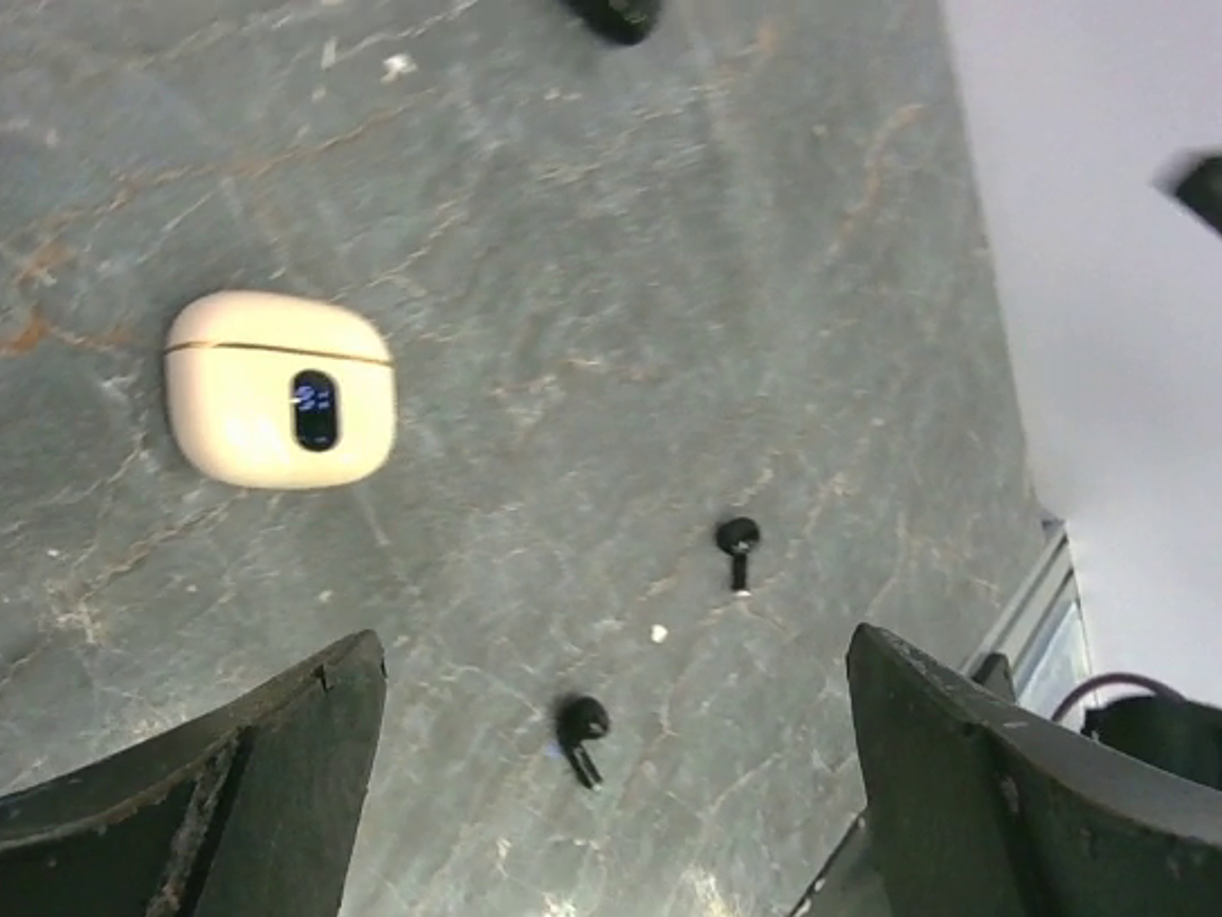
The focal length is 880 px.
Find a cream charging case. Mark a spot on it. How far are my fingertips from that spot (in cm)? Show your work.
Where the fingertips would meet: at (616, 653), depth ≈ 14.9 cm
Cream charging case: at (281, 380), depth ≈ 19.6 cm
Ahead = object depth - fingertip depth = 19.6 - 14.9 = 4.7 cm
Right of the fingertips ≈ -7.5 cm
Down from the fingertips ≈ -5.5 cm
Total distance = sqrt(ahead^2 + right^2 + down^2) = sqrt(4.7^2 + (-7.5)^2 + (-5.5)^2) = 10.4 cm
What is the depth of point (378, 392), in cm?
21.6
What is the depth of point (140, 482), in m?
0.195
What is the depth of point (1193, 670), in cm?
71.0
